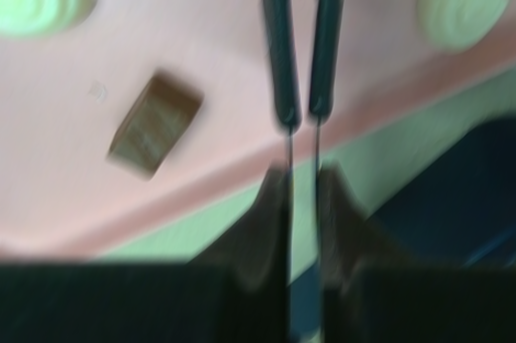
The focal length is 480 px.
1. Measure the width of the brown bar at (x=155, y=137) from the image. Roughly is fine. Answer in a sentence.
The estimated width of the brown bar at (x=155, y=137) is 2 cm.
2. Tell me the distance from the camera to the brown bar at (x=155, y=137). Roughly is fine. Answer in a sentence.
The distance from the camera to the brown bar at (x=155, y=137) comes out to 17 cm.
